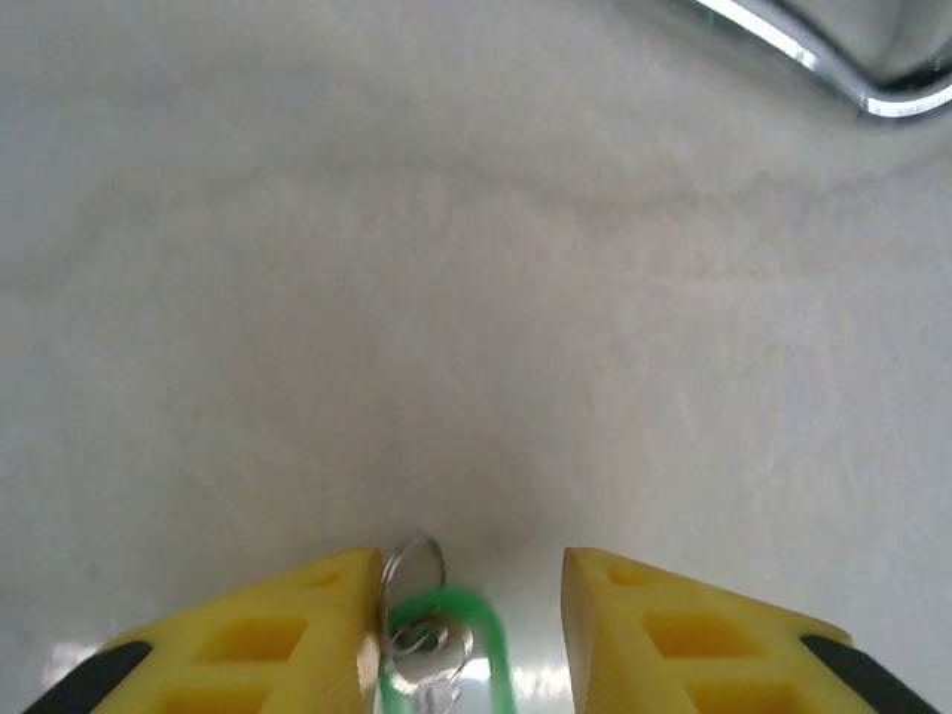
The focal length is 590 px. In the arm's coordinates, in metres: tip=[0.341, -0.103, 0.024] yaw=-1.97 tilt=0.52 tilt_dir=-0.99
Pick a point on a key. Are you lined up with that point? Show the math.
Key: at (424, 637)
Where the gripper would land: (460, 565)
Gap right in the picture ≈ -0.006 m
Gap up in the picture ≈ -0.011 m
Picture right, in the arm's axes = (cos(yaw), sin(yaw)) = (cos(-1.97), sin(-1.97)) = (-0.389, -0.921)
Picture up, in the arm's axes = (-sin(yaw), cos(yaw)) = (0.921, -0.389)
Move = gap right * picture right + gap up * picture up = -0.006 * (-0.389, -0.921) + (-0.011) * (0.921, -0.389) = (-0.008, 0.010) m
Goal = tip + move = (0.341, -0.103) + (-0.008, 0.010) = (0.333, -0.093) m
Length of the move = sqrt((-0.008)^2 + 0.010^2) = 0.013 m
Lined up (within 0.02 m)? 0.013 < 0.02, so yes
